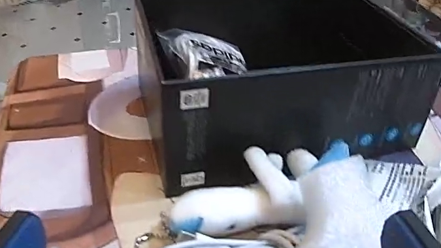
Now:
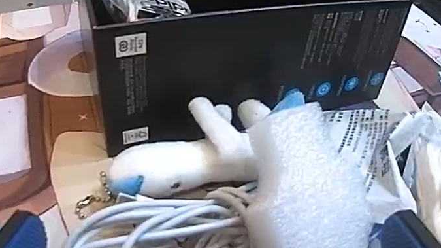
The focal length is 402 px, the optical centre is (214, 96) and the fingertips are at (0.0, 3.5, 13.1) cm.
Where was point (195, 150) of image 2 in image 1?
[250, 195]
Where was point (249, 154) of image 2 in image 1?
[299, 200]
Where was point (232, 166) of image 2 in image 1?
[282, 211]
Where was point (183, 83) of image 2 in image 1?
[239, 133]
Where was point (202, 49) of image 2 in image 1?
[258, 102]
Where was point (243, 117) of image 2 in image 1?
[292, 165]
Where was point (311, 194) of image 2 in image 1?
[353, 236]
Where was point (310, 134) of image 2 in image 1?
[353, 182]
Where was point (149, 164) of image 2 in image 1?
[208, 207]
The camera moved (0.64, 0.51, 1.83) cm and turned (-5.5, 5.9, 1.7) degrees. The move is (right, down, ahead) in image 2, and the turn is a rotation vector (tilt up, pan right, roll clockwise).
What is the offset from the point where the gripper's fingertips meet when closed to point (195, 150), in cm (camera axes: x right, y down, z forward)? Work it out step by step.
Match in image 1: (250, 195)
Lens distortion: small
Corrected for the turn = (250, 195) rotated by (5.5, -5.9, -1.7) degrees = (210, 154)
Disparity in x = 210 - 195 = 15 px
Pixels from centre = 210 - 214 = -4 px
Depth = (focal length * move right - pixels from centre * move ahead) / disparity = (402 * 0.64 - (-4) * 1.83) / 15 = (257.28 - (-7.32)) / 15 = 264.6 / 15 = 17.6 cm
Right of the camera = (x - centre x) * depth / focal length = (195 - 214) * 17.6 / 402 = -0.8 cm
Down from the camera = (y - centre y) * depth / focal length = (150 - 96) * 17.6 / 402 = 2.4 cm
Offset = (right, down, depth) - fingertips = (-0.8, 2.4, 17.6) - (0.0, 3.5, 13.1) = (-0.8, -1.1, 4.5) cm
Between the fingers? no
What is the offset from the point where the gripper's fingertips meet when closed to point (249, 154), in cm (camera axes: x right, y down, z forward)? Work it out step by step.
Match in image 1: (299, 200)
Lens distortion: small
Corrected for the turn = (299, 200) rotated by (5.5, -5.9, -1.7) degrees = (258, 156)
Disparity in x = 258 - 249 = 9 px, too small to triangulate
Depth by eye: about 16.7 cm
Right of the camera = (x - centre x) * depth / focal length = (249 - 214) * 16.7 / 402 = 1.5 cm
Down from the camera = (y - centre y) * depth / focal length = (154 - 96) * 16.7 / 402 = 2.4 cm
Offset = (right, down, depth) - fingertips = (1.5, 2.4, 16.7) - (0.0, 3.5, 13.1) = (1.5, -1.1, 3.6) cm
Between the fingers? no
